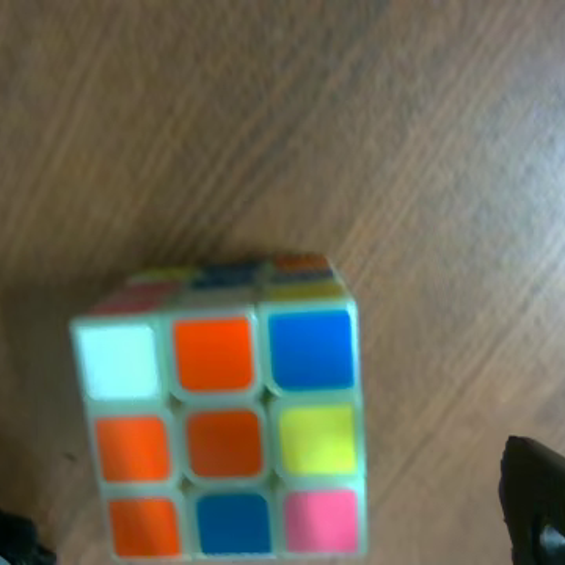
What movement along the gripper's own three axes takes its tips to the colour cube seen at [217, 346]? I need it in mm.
left by 2 mm / up by 18 mm / forward by 14 mm
